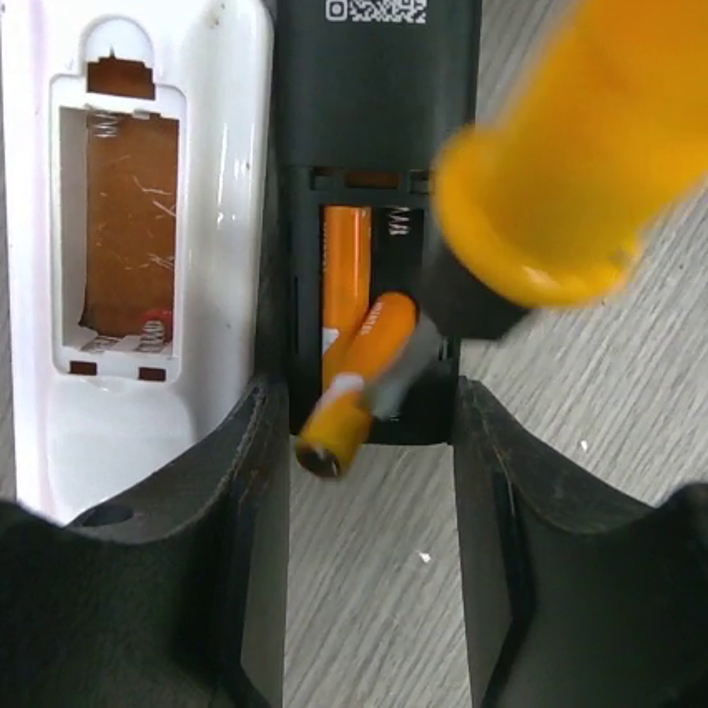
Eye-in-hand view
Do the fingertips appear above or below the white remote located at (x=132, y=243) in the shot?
The fingertips appear below the white remote located at (x=132, y=243) in the shot.
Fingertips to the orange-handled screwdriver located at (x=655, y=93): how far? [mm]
Close to 114 millimeters.
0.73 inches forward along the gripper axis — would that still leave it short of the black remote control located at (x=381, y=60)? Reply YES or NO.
YES
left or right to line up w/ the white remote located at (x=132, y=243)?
Hmm, left.
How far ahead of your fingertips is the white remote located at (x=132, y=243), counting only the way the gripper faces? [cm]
Approximately 1.4 centimeters.
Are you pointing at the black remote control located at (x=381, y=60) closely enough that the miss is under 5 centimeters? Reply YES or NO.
NO
